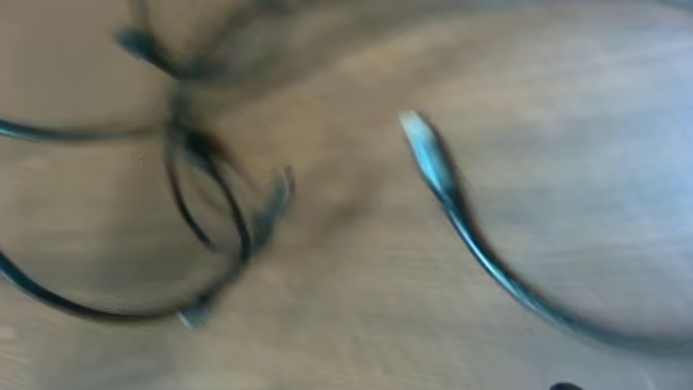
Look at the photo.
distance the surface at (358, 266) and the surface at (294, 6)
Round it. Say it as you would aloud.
five inches
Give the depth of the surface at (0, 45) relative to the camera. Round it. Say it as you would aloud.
twenty-one inches
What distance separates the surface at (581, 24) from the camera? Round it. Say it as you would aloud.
eight inches
